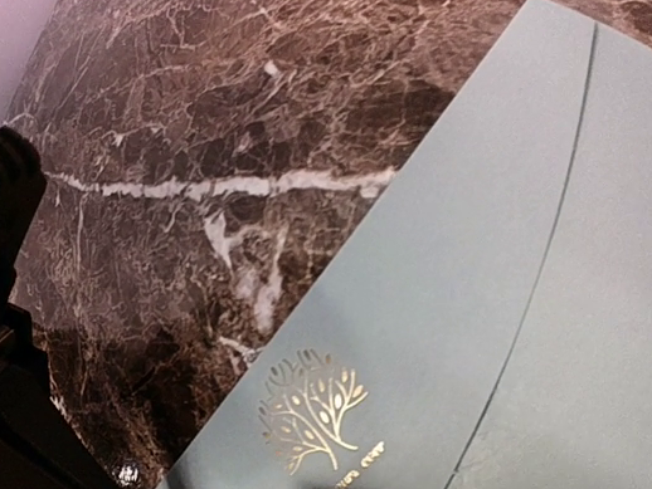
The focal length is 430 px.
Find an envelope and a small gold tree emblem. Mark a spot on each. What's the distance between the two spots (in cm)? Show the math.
Envelope: pixel (353, 417), depth ~ 9.1 cm
Small gold tree emblem: pixel (314, 391), depth ~ 9.8 cm
Gap in the image plane ~ 0.9 cm
Depth gap = 9.8 - 9.1 = 0.7 cm
Total distance = sqrt(gap in the image plane**2 + depth gap**2) = sqrt(0.9**2 + 0.7**2) = 1.1 cm
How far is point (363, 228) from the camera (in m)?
0.096
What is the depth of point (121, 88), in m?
0.191
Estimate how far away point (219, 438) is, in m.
0.116
